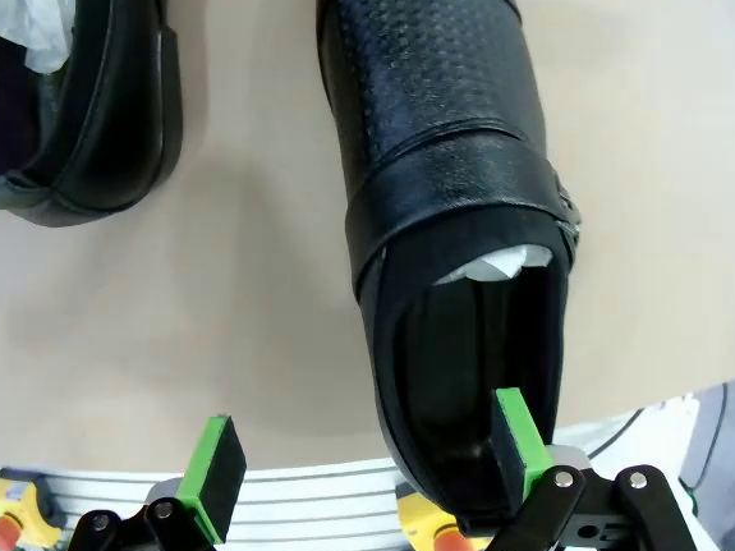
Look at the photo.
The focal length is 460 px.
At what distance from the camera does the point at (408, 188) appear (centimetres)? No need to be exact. I'd say 12 centimetres.
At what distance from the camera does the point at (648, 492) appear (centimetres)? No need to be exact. I'd say 8 centimetres.
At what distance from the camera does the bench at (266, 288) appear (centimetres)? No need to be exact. I'd say 22 centimetres.
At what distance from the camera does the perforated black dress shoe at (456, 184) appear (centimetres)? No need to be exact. I'd say 12 centimetres.
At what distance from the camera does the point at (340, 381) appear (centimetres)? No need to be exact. I'd say 23 centimetres.
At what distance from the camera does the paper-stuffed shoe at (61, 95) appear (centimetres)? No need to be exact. I'd say 11 centimetres.
